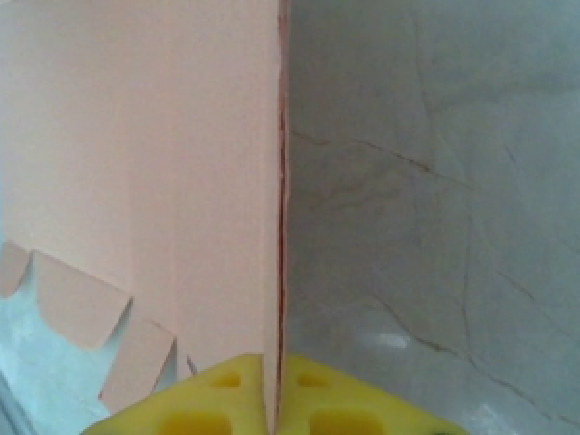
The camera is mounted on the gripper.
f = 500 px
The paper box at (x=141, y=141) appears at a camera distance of 217 mm.
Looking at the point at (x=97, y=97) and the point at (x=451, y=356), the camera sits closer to the point at (x=451, y=356).
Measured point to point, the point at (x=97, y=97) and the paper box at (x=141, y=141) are 40 mm apart.
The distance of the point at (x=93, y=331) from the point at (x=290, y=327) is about 127 mm.
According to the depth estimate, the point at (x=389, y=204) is 159 mm from the camera.
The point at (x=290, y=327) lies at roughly 187 mm from the camera.
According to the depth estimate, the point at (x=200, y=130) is 193 mm from the camera.
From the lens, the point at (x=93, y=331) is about 259 mm away.
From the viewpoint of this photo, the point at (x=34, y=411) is 309 mm away.
